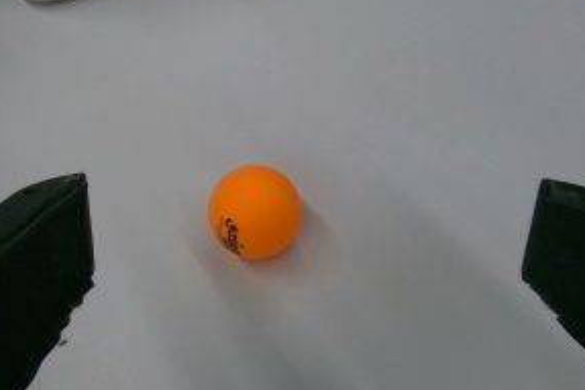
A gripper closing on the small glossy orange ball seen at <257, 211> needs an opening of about four centimetres.
